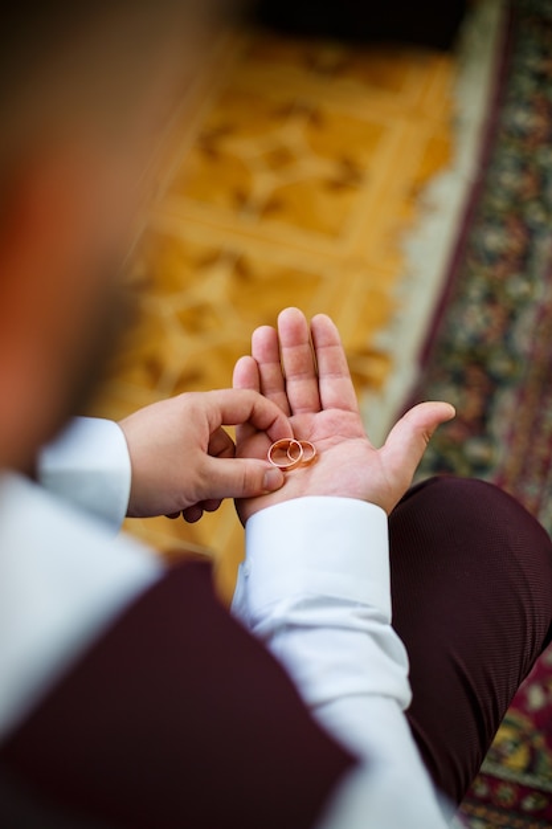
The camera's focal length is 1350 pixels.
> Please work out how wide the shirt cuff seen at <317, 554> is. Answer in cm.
approximately 6.5cm
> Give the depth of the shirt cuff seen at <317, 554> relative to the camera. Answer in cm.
approximately 89.7cm
